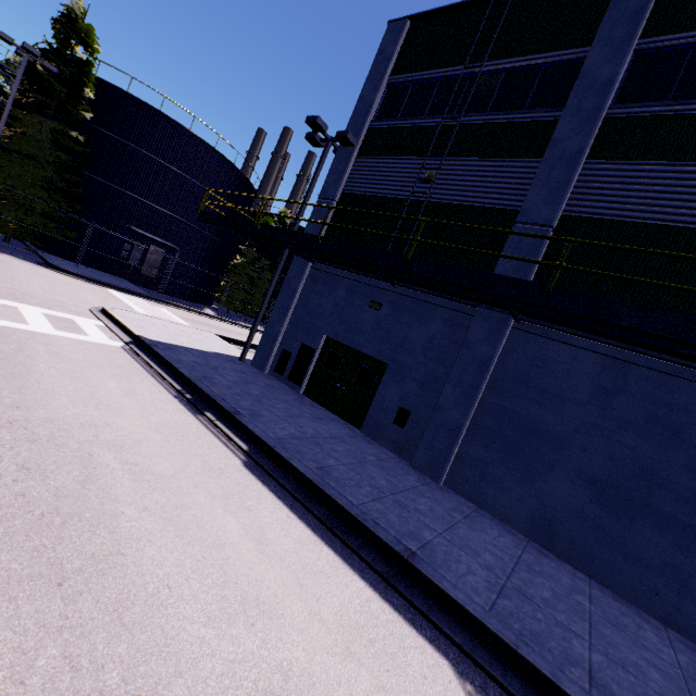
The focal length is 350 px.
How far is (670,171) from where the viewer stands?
318 inches

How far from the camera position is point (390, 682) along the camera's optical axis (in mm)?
3578

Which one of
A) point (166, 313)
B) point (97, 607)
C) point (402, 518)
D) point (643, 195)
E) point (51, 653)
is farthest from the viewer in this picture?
point (166, 313)

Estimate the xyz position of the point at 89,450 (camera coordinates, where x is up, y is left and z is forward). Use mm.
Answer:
(-1546, 3885, 5234)

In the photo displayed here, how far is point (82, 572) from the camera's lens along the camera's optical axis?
3.38 m

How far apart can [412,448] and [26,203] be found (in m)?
25.3

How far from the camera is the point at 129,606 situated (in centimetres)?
325

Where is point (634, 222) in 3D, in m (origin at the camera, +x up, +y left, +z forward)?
(2.98, -6.81, 8.27)

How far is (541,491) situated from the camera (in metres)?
8.27

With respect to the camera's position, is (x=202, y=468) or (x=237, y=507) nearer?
(x=237, y=507)

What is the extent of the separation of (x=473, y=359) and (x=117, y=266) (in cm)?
2678

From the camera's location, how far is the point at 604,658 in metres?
4.96

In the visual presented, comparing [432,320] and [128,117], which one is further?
[128,117]

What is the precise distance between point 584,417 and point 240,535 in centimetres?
776

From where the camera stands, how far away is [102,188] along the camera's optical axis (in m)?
24.3

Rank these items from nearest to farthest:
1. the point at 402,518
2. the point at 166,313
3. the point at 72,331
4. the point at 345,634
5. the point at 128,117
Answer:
the point at 345,634, the point at 402,518, the point at 72,331, the point at 166,313, the point at 128,117

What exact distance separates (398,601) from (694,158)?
1101cm

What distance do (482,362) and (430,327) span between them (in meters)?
1.97

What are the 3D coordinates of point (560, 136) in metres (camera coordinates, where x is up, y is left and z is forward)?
(5.71, -5.74, 9.40)

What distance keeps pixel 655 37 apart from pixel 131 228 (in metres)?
28.6

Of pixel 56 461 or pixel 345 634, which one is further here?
pixel 56 461

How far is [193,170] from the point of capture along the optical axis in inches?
1057

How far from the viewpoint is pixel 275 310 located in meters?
14.4
